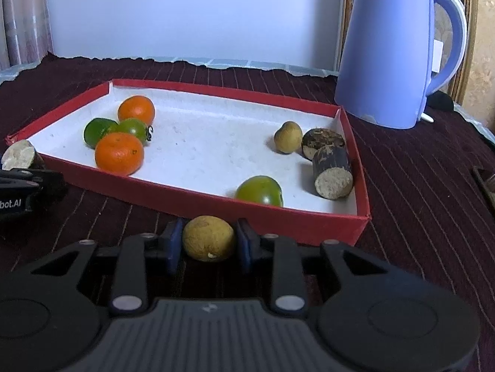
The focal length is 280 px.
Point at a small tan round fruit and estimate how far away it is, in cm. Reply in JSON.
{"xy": [209, 239], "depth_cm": 12.8}
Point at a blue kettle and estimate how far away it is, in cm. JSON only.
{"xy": [384, 84], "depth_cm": 32.8}
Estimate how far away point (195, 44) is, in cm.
90.6
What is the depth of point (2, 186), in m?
0.103
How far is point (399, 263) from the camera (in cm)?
15.1
